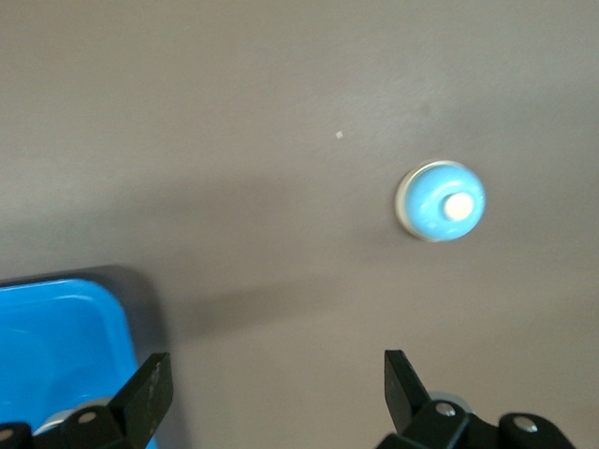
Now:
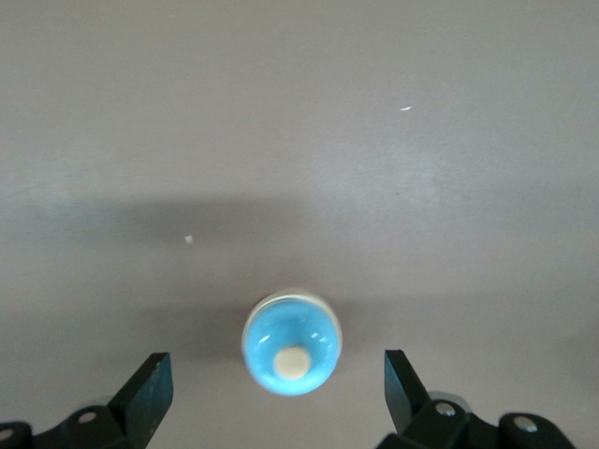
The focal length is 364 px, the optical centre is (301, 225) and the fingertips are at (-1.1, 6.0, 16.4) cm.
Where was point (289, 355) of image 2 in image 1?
[455, 204]
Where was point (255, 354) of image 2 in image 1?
[423, 217]
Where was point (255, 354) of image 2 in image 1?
[424, 216]
